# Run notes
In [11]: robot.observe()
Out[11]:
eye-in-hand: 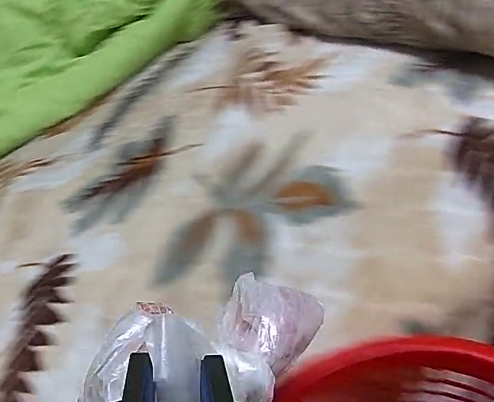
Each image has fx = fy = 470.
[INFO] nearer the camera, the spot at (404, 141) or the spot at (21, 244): the spot at (404, 141)
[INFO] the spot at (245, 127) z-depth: 0.446 m
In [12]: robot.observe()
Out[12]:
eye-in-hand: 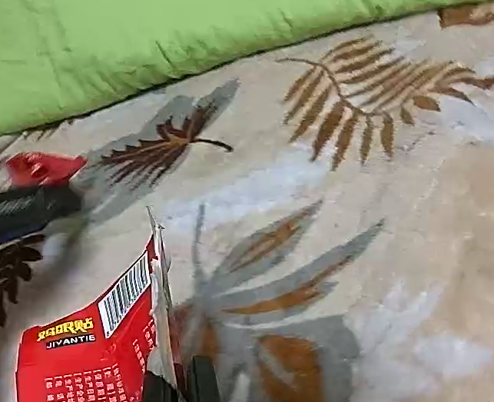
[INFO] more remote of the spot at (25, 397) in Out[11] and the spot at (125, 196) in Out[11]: the spot at (125, 196) in Out[11]
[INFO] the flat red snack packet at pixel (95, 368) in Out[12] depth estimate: 0.137 m
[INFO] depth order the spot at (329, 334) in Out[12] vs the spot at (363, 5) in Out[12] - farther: the spot at (363, 5) in Out[12]
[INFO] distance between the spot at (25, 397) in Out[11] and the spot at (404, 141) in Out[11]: 0.334 m
